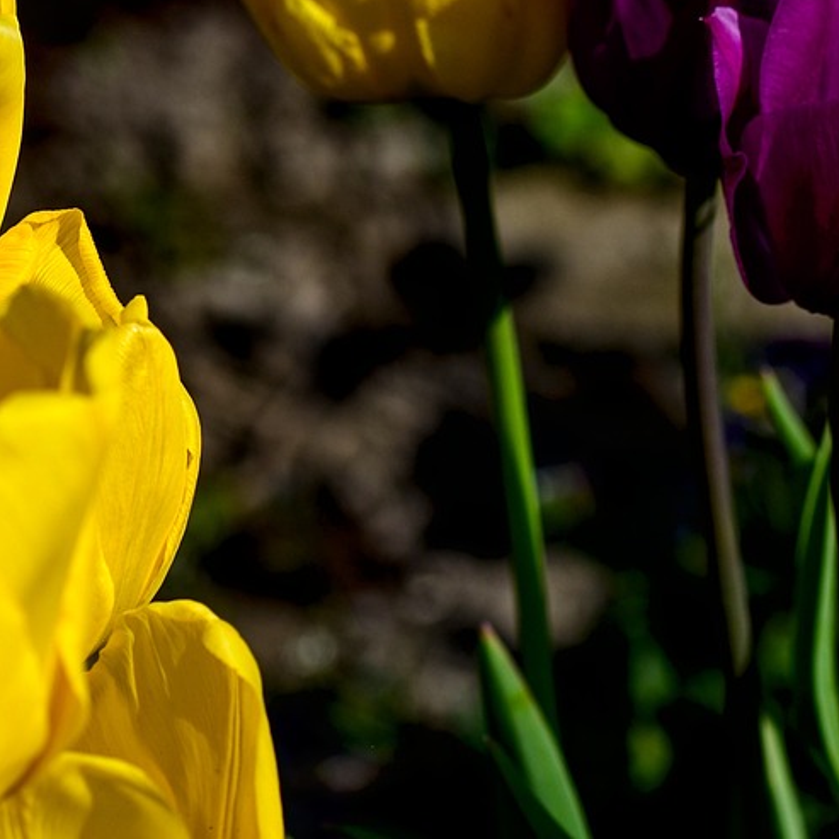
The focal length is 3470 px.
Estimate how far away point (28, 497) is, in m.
0.348
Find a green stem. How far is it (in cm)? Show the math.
Location: (504, 395)
Opposite edges: (465, 102), (553, 722)
Size in pixels = sqrt((553 - 465)^2 + (722 - 102)^2) = 626 px
Real size: about 9.8 cm
Depth = focal length * real size / size in pixels = 3470 * 9.8 / 626 = 54.3 cm
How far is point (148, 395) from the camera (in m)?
0.393
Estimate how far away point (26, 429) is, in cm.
34.5
